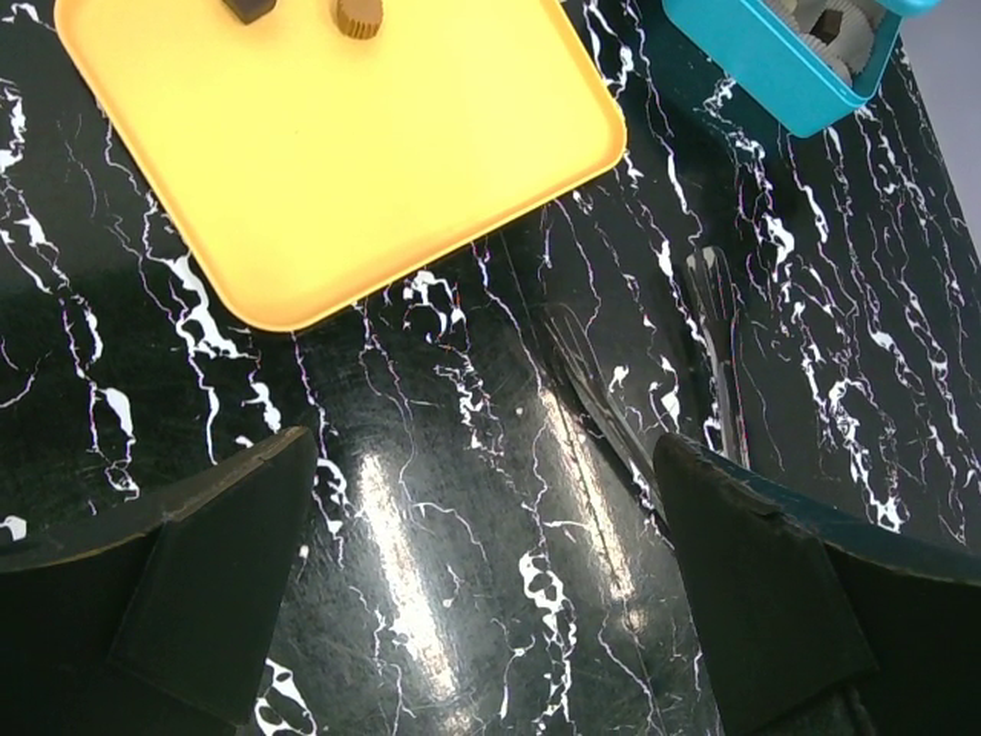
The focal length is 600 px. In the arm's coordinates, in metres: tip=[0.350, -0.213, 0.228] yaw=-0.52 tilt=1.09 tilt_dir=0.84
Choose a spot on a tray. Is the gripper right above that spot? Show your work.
Tray: pixel (353, 155)
Spot straight below the gripper: (349, 469)
Gap right in the image ≈ -0.010 m
Gap up in the image ≈ 0.191 m
Image right, in the arm's axes = (cos(yaw), sin(yaw)) = (cos(-0.52), sin(-0.52)) = (0.868, -0.497)
Image up, in the arm's axes = (-sin(yaw), cos(yaw)) = (0.497, 0.868)
Move = gap right × image right + gap up × image up = -0.010 × (0.868, -0.497) + 0.191 × (0.497, 0.868) = (0.086, 0.171) m
New position = tip + move = (0.350, -0.213) + (0.086, 0.171) = (0.436, -0.042) m
Distance to move = √(0.086² + 0.171²) = 0.191 m
Lined up (within 0.02 m)? 0.191 ≥ 0.02, so no
